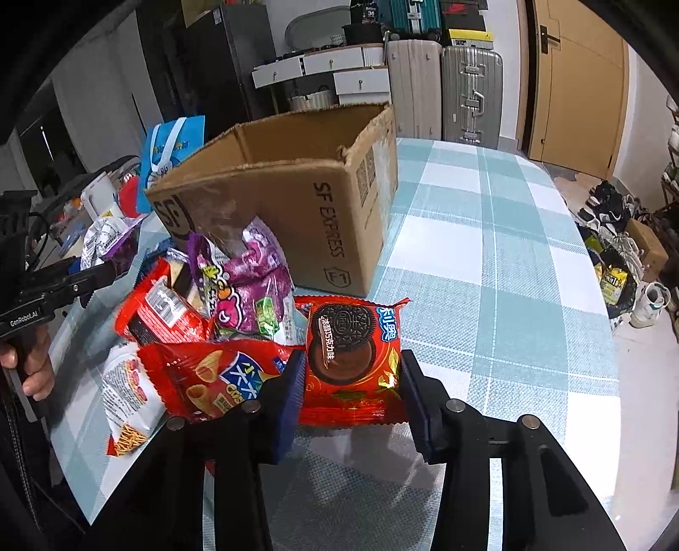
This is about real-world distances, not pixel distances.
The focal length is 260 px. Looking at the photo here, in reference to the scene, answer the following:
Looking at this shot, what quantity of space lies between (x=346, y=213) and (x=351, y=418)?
0.11m

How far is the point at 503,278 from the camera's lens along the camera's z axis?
0.22 m

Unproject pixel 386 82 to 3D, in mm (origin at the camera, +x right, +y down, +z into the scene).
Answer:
(244, -1498, 1388)

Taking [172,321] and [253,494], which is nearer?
[253,494]

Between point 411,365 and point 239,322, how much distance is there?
0.14 metres

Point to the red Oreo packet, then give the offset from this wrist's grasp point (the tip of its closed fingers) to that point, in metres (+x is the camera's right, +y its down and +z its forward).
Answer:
(352,360), offset (-0.001, -0.005, -0.010)

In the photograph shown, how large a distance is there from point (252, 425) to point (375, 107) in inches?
11.96

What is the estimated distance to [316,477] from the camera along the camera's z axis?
135 mm

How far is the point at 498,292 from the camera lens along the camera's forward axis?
0.681 feet

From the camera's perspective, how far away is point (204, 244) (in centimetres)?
20.3

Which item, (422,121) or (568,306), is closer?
(568,306)

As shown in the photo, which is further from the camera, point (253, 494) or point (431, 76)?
point (431, 76)

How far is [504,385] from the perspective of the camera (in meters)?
0.16

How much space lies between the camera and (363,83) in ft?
4.74

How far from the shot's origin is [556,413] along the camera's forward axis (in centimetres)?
13.1

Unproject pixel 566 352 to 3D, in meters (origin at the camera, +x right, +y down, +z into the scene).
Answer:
(0.179, 0.049, 0.159)

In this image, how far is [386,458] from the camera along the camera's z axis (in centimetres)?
13.8

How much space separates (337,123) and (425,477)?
350 millimetres
